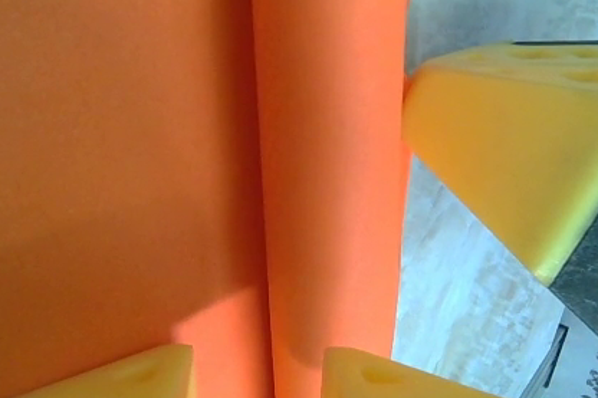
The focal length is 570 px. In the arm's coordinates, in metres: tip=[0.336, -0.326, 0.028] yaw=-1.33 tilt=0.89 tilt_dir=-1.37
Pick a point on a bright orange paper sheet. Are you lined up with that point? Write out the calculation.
Bright orange paper sheet: at (38, 193)
Where the gripper would land, going straight down: (214, 343)
Error right in the picture: about -0.023 m
Error up in the picture: about 0.039 m
Picture right, in the arm's axes = (cos(yaw), sin(yaw)) = (cos(-1.33), sin(-1.33)) = (0.238, -0.971)
Picture up, in the arm's axes = (-sin(yaw), cos(yaw)) = (0.971, 0.238)
Move = error right * picture right + error up * picture up = -0.023 * (0.238, -0.971) + 0.039 * (0.971, 0.238) = (0.032, 0.032) m
New position = tip + move = (0.336, -0.326) + (0.032, 0.032) = (0.368, -0.294) m
Distance to move = sqrt(0.032^2 + 0.032^2) = 0.045 m
Lined up (within 0.02 m)? 0.045 >= 0.02, so no
